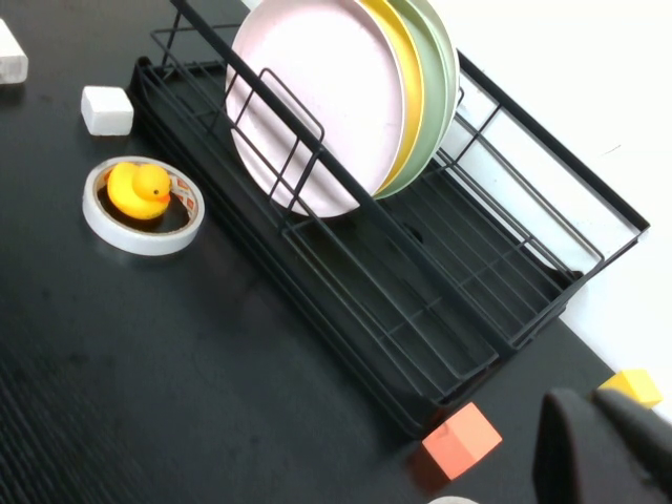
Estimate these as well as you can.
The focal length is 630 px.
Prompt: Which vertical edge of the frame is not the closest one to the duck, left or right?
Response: Right.

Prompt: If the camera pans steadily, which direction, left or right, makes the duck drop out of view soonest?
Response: Right.

